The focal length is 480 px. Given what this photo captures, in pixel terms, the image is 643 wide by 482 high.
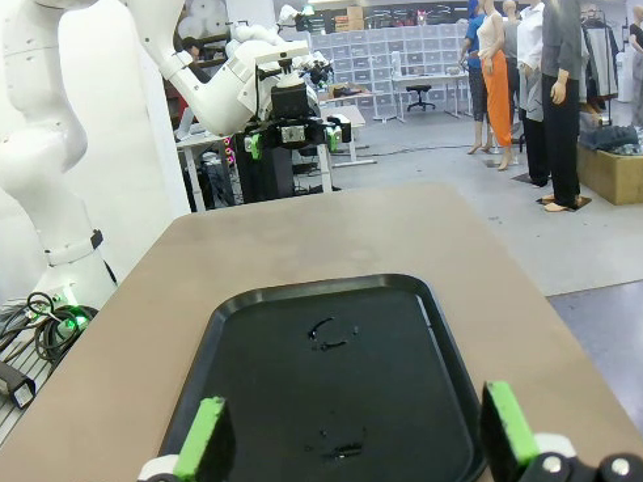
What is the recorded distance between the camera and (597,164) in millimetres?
3242

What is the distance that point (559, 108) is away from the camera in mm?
2972

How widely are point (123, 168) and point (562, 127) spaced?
281.4 cm

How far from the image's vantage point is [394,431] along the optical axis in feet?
1.13

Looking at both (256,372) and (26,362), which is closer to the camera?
(256,372)

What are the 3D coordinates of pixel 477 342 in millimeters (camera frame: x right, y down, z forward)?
(149, 96, 432)

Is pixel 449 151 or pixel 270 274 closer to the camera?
pixel 270 274

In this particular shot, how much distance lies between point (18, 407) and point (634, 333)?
211.3cm

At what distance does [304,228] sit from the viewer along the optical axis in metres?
0.81

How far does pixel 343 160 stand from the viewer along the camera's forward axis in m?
5.03

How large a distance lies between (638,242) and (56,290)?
290.6 cm

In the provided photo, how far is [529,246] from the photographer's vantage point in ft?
8.68

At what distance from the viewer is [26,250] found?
2.10m

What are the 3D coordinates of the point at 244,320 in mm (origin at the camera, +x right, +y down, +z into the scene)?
(-90, 92, 546)

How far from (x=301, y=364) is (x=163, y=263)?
41.7 centimetres

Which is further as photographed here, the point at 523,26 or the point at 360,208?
the point at 523,26

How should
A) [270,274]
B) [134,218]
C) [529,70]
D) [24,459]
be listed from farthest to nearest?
[529,70] → [134,218] → [270,274] → [24,459]

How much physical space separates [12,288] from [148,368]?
7.310 ft

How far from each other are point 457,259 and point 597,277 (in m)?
2.04

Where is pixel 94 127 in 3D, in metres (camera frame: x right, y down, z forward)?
(-0.931, -0.472, 1.785)

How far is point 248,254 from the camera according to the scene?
2.427 ft

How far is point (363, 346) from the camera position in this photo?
45.7cm

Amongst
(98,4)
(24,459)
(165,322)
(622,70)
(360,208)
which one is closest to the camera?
(24,459)
